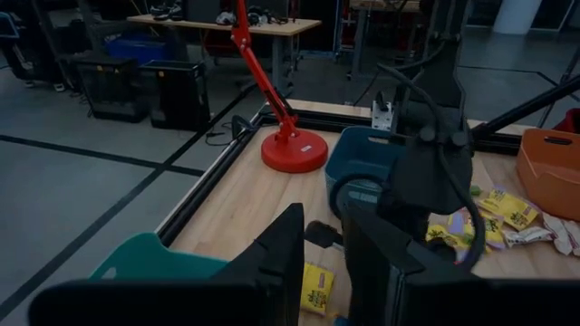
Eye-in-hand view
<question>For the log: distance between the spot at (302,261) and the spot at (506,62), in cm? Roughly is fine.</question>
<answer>532cm</answer>
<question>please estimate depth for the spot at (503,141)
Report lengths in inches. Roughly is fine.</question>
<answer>27in</answer>
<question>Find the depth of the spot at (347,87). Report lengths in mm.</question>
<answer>3309mm</answer>
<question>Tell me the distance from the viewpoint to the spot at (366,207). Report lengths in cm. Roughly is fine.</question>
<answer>45cm</answer>
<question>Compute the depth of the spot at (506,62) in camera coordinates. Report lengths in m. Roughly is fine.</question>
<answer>4.17m</answer>
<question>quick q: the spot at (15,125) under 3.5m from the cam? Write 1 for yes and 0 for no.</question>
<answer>1</answer>
